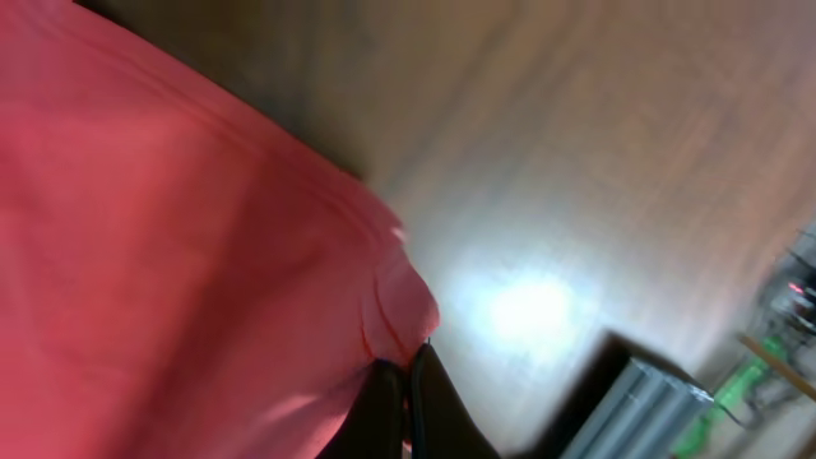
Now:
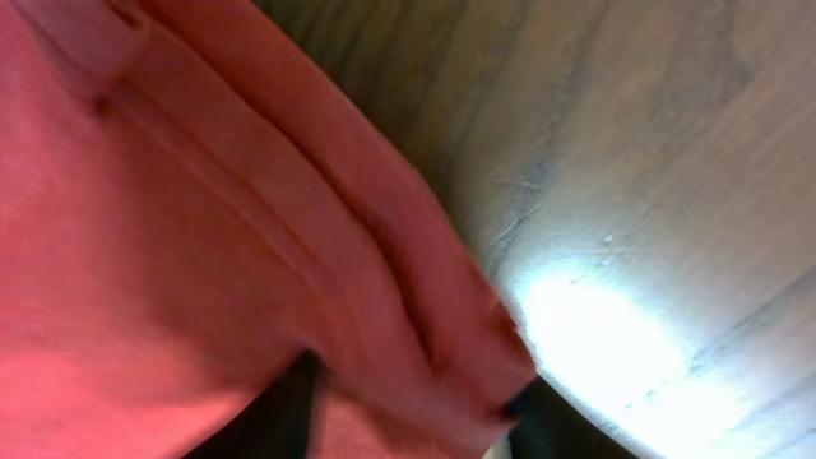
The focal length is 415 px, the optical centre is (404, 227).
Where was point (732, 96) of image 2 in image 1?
[375, 55]
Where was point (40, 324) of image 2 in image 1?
[108, 201]
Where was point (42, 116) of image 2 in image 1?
[103, 104]
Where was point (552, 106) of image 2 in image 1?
[306, 70]
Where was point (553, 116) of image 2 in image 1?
[308, 74]
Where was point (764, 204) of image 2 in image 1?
[405, 97]
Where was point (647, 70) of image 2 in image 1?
[339, 50]
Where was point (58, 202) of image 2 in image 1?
[112, 140]
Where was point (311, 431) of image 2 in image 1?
on the gripper
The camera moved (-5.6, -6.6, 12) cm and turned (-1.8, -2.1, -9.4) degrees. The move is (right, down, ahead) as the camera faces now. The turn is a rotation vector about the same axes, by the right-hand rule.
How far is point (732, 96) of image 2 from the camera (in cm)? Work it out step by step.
Match in image 1: (375, 55)
Lens distortion: small
With the camera's turn undone = (375, 55) rotated by (1.8, 2.1, 9.4) degrees = (420, 38)
Shift in x = 420 - 732 = -312 px
Pixels from centre = 420 - 404 = 16 px
Depth = (focal length * move right - pixels from centre * move ahead) / shift = (415 * (-5.6) - 16 * 12) / (-312) = (-2324 - 192) / (-312) = -2516 / (-312) = 8.1 cm
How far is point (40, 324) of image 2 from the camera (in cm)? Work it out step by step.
Match in image 1: (108, 201)
Lens distortion: small
With the camera's turn undone = (108, 201) rotated by (1.8, 2.1, 9.4) degrees = (138, 143)
Shift in y = 143 - 324 = -181 px
Pixels from centre = 143 - 227 = -84 px
Depth = (focal length * move down - pixels from centre * move ahead) / shift = (415 * (-6.6) - (-84) * 12) / (-181) = (-2739 - (-1008)) / (-181) = -1731 / (-181) = 9.6 cm
